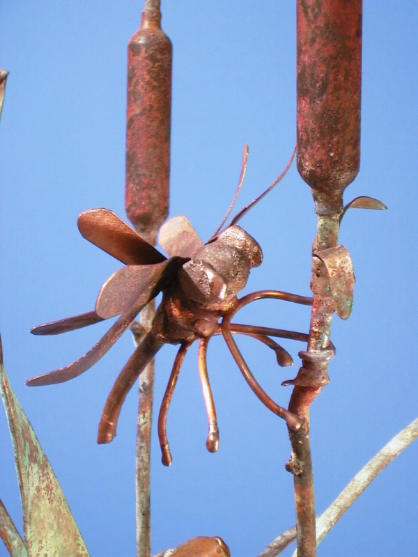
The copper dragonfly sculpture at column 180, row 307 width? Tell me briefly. It's about 12.4 centimetres across.
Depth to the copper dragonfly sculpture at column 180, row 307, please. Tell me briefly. Estimated at 51.8 centimetres.
